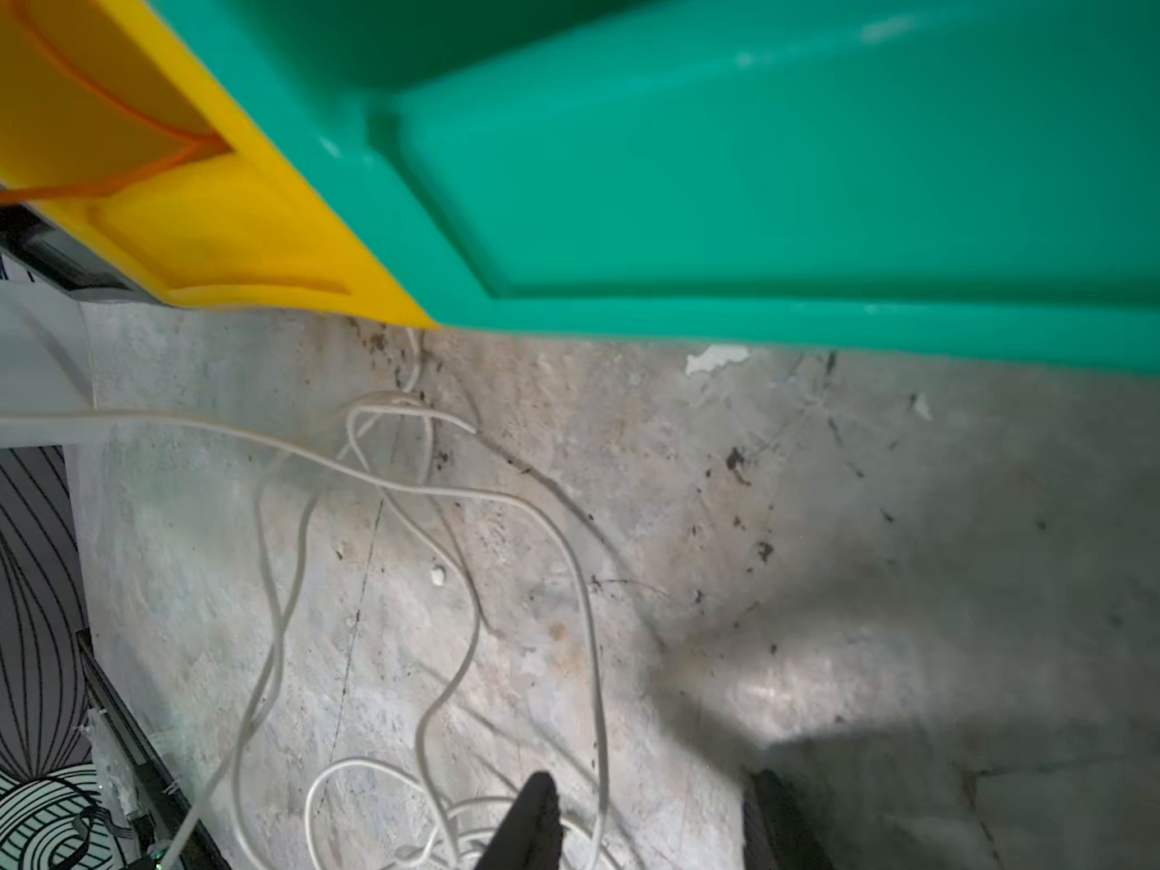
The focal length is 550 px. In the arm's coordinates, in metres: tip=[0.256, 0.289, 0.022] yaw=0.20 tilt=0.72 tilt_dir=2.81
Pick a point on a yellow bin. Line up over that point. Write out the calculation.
Yellow bin: pixel (223, 234)
Going straight down, the gripper lands at: (685, 761)
Gap right in the picture: about -0.068 m
Gap up in the picture: about 0.091 m
Picture right, in the arm's axes = (cos(yaw), sin(yaw)) = (cos(0.20), sin(0.20)) = (0.980, 0.199)
Picture up, in the arm's axes = (-sin(yaw), cos(yaw)) = (-0.199, 0.980)
Move = gap right * picture right + gap up * picture up = -0.068 * (0.980, 0.199) + 0.091 * (-0.199, 0.980) = (-0.085, 0.076) m
Goal = tip + move = (0.256, 0.289) + (-0.085, 0.076) = (0.171, 0.365) m
Length of the move = sqrt((-0.085)^2 + 0.076^2) = 0.114 m
Lined up already (within 0.02 m)? 0.114 >= 0.02, so no
